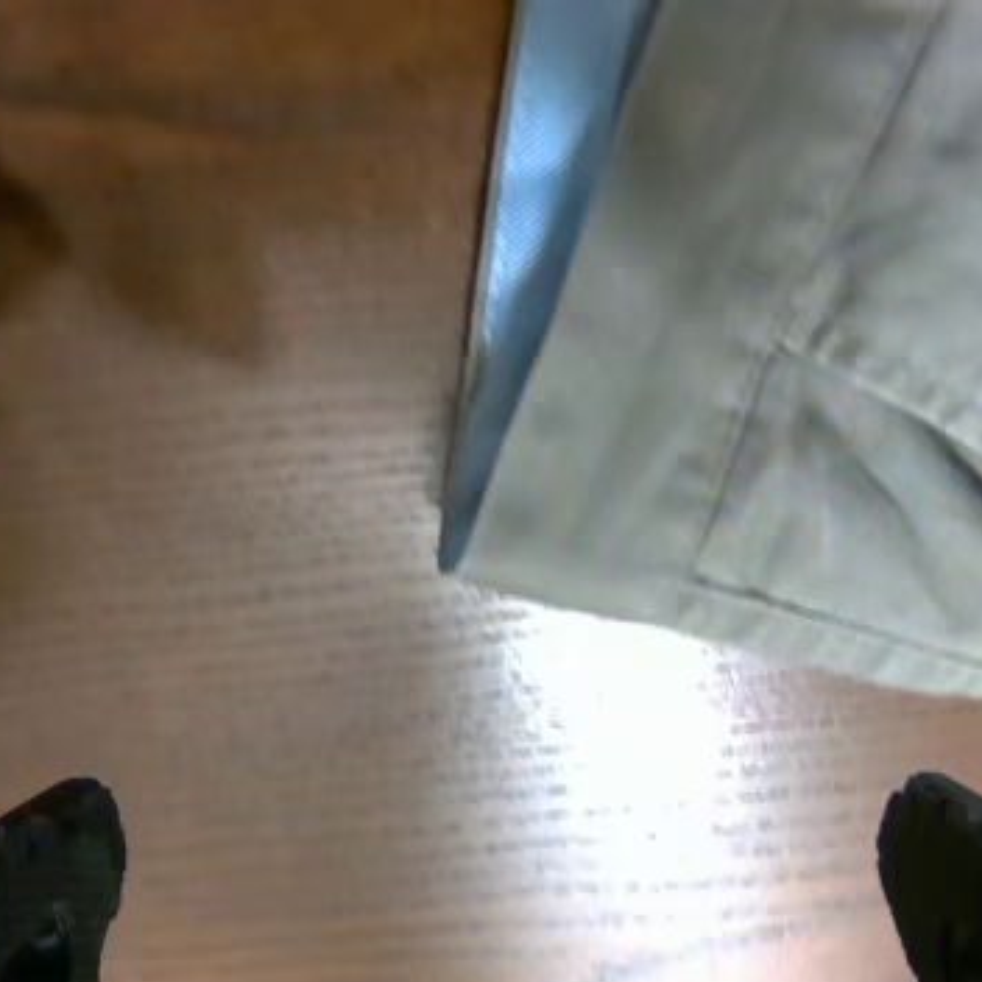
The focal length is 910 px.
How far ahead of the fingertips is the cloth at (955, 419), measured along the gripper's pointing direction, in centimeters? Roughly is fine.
8 centimeters
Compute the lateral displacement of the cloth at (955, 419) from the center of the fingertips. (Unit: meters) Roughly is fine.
right by 0.08 meters
